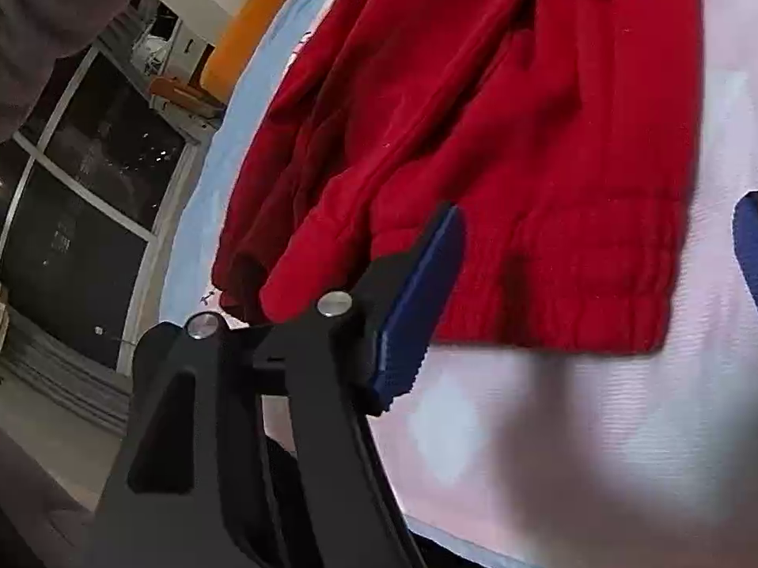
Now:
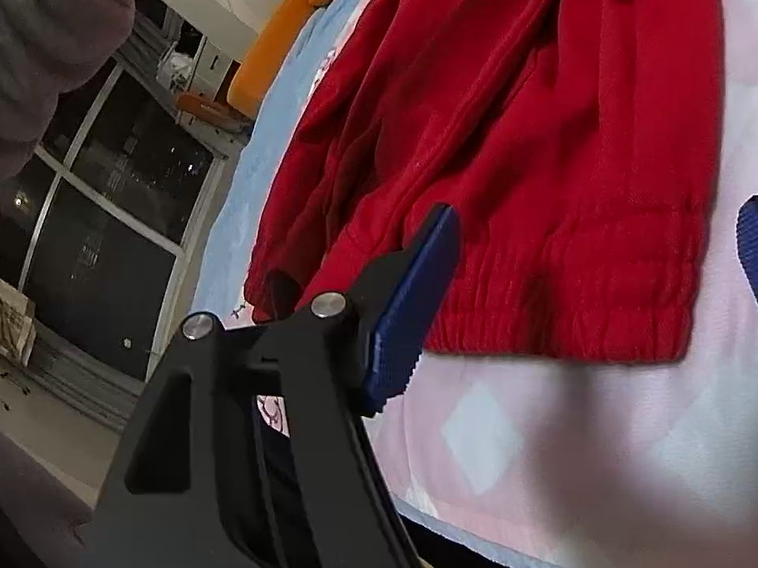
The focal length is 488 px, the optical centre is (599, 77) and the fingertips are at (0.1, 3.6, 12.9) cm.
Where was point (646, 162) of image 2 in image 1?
[622, 147]
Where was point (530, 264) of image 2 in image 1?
[501, 250]
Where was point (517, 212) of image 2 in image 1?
[488, 196]
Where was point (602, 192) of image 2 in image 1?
[577, 178]
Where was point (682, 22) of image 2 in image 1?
[661, 7]
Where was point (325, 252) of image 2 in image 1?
[292, 235]
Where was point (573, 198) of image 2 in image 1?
[547, 184]
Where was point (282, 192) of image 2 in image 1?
[250, 175]
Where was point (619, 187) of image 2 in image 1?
[596, 173]
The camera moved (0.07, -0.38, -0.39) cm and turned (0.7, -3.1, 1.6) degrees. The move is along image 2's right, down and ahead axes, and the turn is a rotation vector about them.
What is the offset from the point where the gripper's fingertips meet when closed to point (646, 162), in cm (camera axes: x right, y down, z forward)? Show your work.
Match in image 1: (622, 147)
Lens distortion: small
Corrected for the turn = (622, 147) rotated by (-0.7, 3.1, -1.6) degrees = (651, 152)
Shift in y = 152 - 162 = -10 px
Pixels from centre = 152 - 77 = 75 px
Depth = (focal length × move down - pixels from centre × move ahead) / shift = (488 × (-0.38) - 75 × (-0.39)) / (-10) = (-185.44 - (-29.25)) / (-10) = -156.19 / (-10) = 15.6 cm
Right of the camera = (x - centre x) × depth / focal length = (646 - 599) × 15.6 / 488 = 1.5 cm
Down from the camera = (y - centre y) × depth / focal length = (162 - 77) × 15.6 / 488 = 2.7 cm
From the fingertips = (right, down, depth) - fingertips = (1.5, 2.7, 15.6) - (0.1, 3.6, 12.9) = (1.4, -0.9, 2.7) cm
If I closed now, would that point be between the fingertips? no
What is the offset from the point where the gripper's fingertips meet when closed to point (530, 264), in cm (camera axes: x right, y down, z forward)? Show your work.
Match in image 1: (501, 250)
Lens distortion: small
Corrected for the turn = (501, 250) rotated by (-0.7, 3.1, -1.6) degrees = (533, 257)
Shift in y = 257 - 264 = -7 px, too small to triangulate
Depth by eye ≈ 15.6 cm
Right of the camera ≈ -2.3 cm
Down from the camera ≈ 6.4 cm
From the fingertips = (right, down, depth) - fingertips = (-2.3, 6.4, 15.6) - (0.1, 3.6, 12.9) = (-2.4, 2.8, 2.7) cm
If I closed now, would that point be between the fingertips? no
